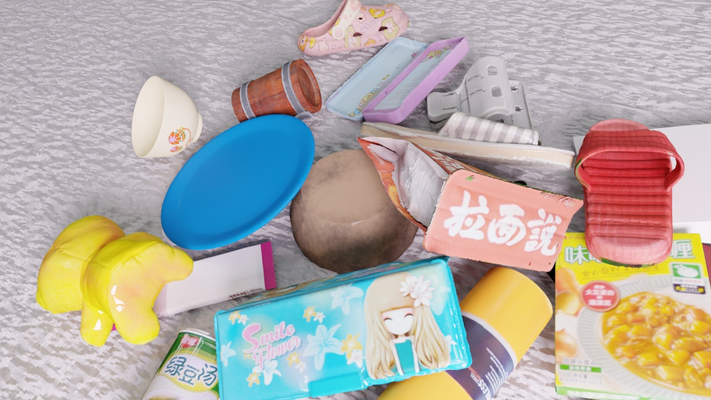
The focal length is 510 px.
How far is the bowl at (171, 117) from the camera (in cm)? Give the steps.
Edges: (157, 76), (157, 157)
Physical size: about 12.0 cm
Apparent size = 157 - 76 = 81 px
Distance = focal length * physical size / apparent size = 510 * 12.0 / 81 = 75.6 cm
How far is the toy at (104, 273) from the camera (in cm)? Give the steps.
Edges: (40, 266), (159, 329)
Physical size: about 15.1 cm
Apparent size = sqrt((159 - 40)^2 + (329 - 266)^2) = 135 px
Distance = focal length * physical size / apparent size = 510 * 15.1 / 135 = 57.0 cm
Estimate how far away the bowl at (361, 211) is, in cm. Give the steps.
Edges: (319, 159), (389, 262)
Physical size: about 15.2 cm
Apparent size = sqrt((389 - 319)^2 + (262 - 159)^2) = 125 px
Distance = focal length * physical size / apparent size = 510 * 15.2 / 125 = 62.0 cm
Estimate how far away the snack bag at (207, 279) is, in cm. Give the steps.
Edges: (156, 298), (274, 267)
Physical size: about 14.5 cm
Apparent size = sqrt((274 - 156)^2 + (298 - 267)^2) = 122 px
Distance = focal length * physical size / apparent size = 510 * 14.5 / 122 = 60.6 cm
